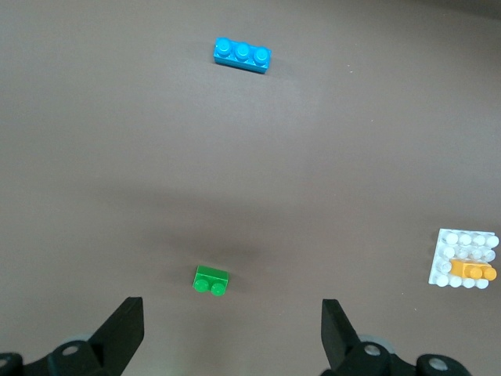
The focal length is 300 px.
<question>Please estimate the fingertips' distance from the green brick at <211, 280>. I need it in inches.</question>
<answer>17.0 in</answer>
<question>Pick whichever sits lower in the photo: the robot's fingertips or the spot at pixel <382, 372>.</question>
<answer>the spot at pixel <382, 372></answer>
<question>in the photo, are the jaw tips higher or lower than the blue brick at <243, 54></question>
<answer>lower</answer>
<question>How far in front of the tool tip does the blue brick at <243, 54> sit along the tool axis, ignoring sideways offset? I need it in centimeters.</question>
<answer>36.0 cm</answer>
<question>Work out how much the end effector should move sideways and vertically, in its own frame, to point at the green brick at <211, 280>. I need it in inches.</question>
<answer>left 2.7 in; down 5.6 in</answer>
